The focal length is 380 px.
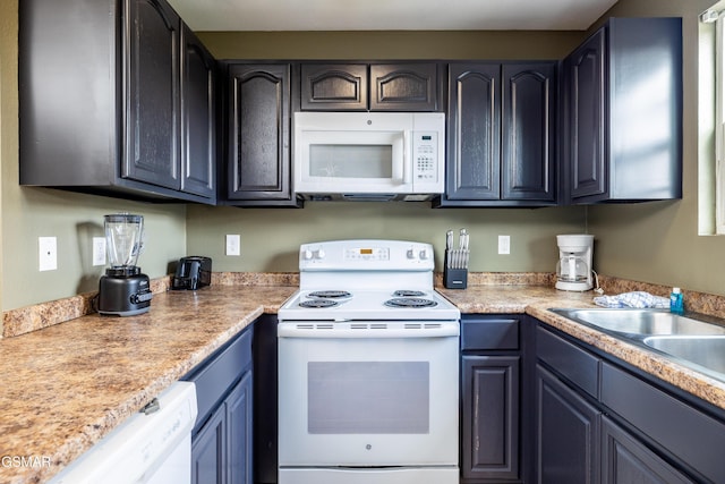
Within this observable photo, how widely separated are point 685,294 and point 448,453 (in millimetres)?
1188

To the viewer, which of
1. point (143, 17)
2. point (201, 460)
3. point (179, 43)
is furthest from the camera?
point (179, 43)

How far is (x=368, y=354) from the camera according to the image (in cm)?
164

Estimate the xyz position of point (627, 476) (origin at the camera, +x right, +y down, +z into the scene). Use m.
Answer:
(0.73, 0.64, 1.05)

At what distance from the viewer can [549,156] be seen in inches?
80.4

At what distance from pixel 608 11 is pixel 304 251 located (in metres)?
2.15

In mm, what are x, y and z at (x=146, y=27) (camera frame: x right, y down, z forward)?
(-752, -746, 1336)

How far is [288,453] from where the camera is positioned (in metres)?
1.66

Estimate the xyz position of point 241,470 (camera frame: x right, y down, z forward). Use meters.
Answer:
(-0.47, 0.89, 1.49)

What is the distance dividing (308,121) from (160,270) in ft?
3.70

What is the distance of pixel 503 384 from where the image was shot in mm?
1700

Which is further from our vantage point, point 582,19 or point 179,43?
point 582,19

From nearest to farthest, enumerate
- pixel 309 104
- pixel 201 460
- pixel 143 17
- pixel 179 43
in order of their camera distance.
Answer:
1. pixel 201 460
2. pixel 143 17
3. pixel 179 43
4. pixel 309 104

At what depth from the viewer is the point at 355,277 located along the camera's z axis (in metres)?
2.21

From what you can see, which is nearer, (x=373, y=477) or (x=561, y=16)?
(x=373, y=477)

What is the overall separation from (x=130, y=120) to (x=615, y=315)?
1.91 m

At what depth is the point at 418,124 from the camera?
1973 millimetres

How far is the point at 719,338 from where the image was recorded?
1159 mm

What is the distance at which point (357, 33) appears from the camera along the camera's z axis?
2.34 m

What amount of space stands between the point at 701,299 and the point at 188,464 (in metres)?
1.84

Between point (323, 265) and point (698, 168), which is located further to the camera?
point (323, 265)

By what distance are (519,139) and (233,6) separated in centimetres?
169

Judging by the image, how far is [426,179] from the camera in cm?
196
